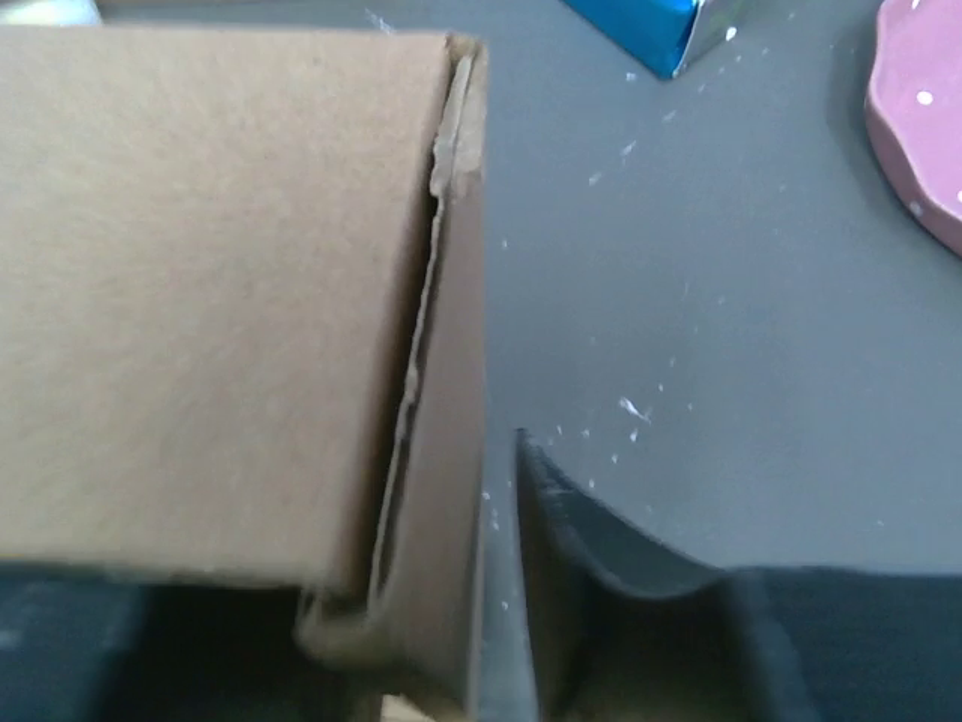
If the camera pans left, does the pink plate at pixel (x=913, y=101) leave the frame earlier or later than whatever is at the centre right now?
earlier
Suppose two copies of the blue carton at pixel (x=666, y=33) slid sideways at the same speed in opposite directions. Which way, left or right, is the one that exits the photo last going?
left
